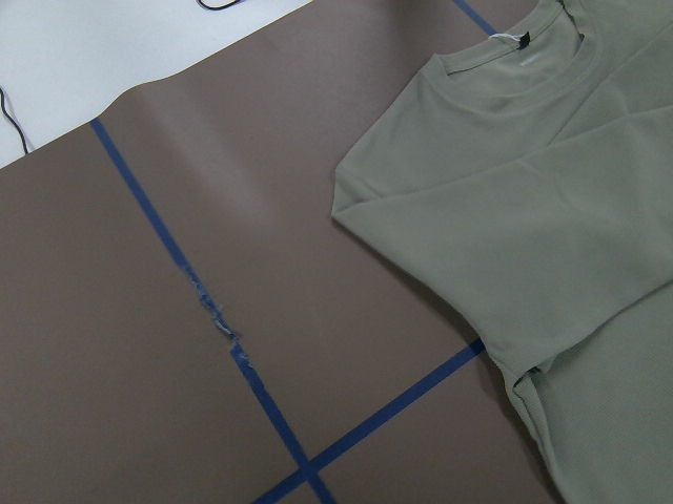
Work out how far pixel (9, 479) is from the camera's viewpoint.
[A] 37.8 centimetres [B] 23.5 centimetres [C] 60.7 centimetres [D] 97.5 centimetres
A
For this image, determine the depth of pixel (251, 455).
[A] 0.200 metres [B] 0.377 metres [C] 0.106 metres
B
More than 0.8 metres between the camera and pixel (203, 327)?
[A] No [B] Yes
A
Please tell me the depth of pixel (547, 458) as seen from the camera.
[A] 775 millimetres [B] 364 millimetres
B
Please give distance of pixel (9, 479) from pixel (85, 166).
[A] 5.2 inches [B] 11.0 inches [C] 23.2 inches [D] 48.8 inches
B
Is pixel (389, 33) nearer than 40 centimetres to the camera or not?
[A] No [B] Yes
A
